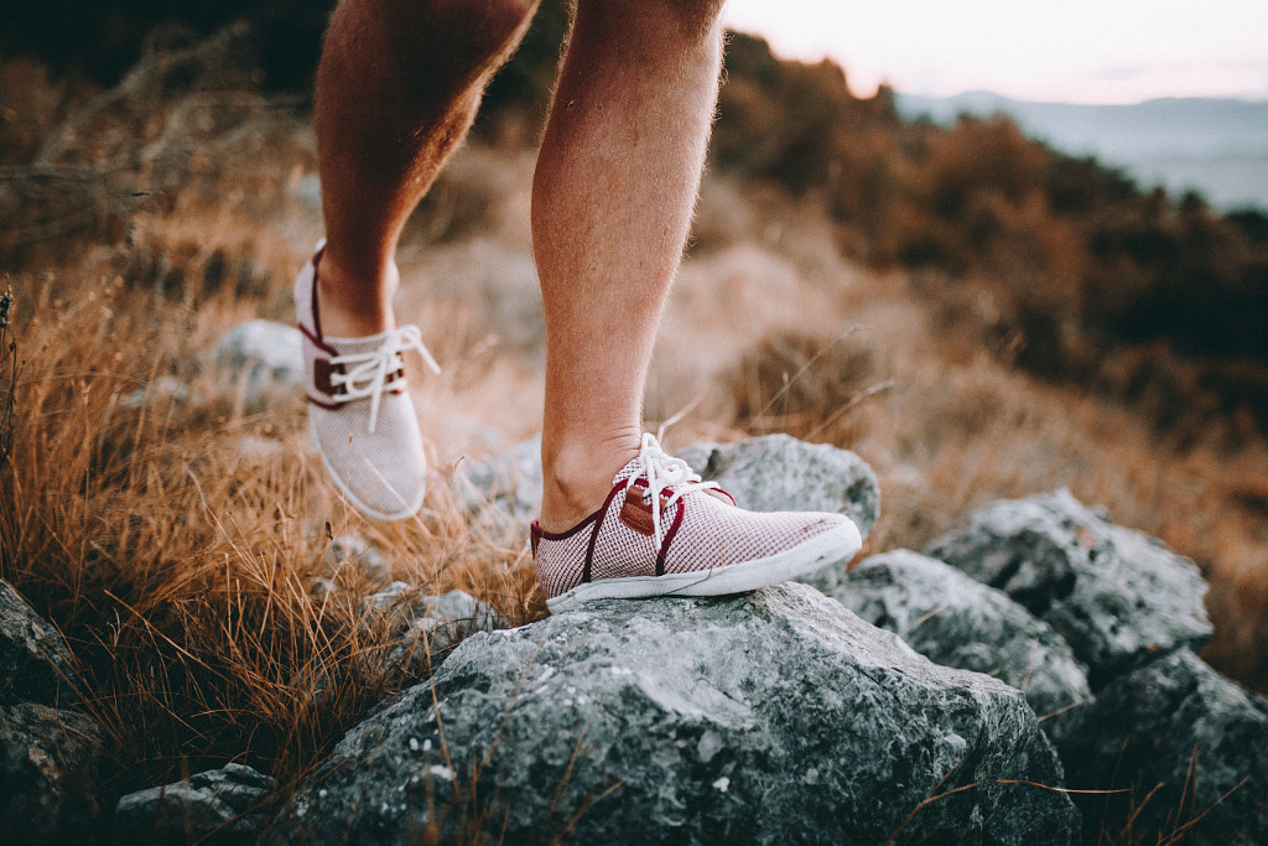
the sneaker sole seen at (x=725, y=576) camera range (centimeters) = 54
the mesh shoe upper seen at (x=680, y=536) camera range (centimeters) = 54
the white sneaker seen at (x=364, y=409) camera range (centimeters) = 71
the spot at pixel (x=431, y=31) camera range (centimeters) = 56
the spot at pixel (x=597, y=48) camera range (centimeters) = 53
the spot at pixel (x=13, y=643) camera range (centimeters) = 46
